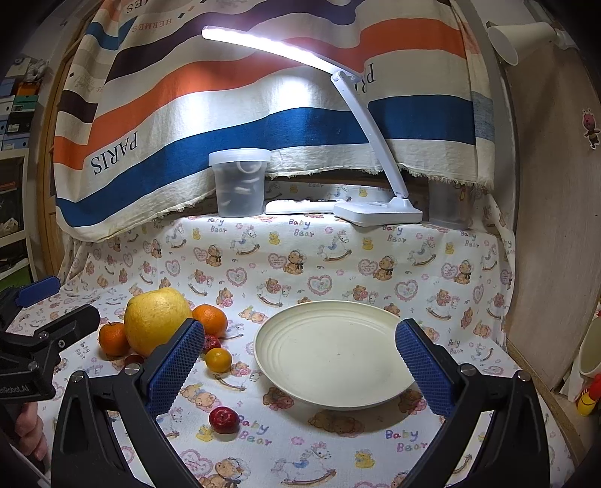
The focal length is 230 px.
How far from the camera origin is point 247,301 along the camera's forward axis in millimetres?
353

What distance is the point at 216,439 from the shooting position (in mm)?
135

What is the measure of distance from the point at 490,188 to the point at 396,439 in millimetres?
289

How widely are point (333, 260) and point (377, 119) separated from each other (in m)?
0.22

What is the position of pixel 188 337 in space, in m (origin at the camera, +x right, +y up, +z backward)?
(-0.049, -0.037, -0.088)

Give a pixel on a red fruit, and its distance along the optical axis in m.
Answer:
(224, 419), 0.142 m

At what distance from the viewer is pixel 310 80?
0.955ft

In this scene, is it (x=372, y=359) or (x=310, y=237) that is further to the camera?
(x=310, y=237)

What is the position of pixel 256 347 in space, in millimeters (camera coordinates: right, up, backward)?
(-47, -100, -229)

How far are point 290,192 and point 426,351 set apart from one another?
1.280 feet

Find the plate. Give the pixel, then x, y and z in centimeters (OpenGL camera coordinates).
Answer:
(331,353), at (3.6, -11.8, -25.2)

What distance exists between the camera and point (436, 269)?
30.0 centimetres

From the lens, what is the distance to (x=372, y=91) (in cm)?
27.0

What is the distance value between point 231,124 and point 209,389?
41.3cm

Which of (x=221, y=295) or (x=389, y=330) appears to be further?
(x=221, y=295)

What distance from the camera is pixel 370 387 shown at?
0.20 m

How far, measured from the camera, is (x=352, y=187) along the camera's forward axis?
40.1 cm

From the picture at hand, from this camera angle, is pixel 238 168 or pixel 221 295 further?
pixel 221 295

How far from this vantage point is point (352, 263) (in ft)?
1.05
